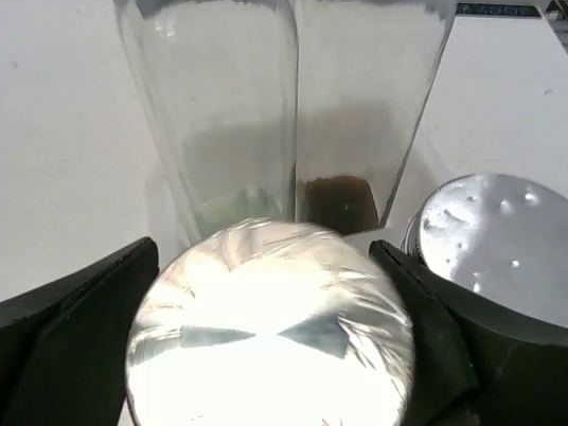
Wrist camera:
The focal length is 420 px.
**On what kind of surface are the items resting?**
A plain white surface.

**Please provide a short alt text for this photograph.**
A black gripper surrounds a shiny silver object in front of clear glass containers, with a round silver top to the right.

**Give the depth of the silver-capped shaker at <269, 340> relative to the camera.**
About 8.5 centimetres

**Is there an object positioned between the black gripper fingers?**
Yes, there is.

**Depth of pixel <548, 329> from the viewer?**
About 7.5 centimetres

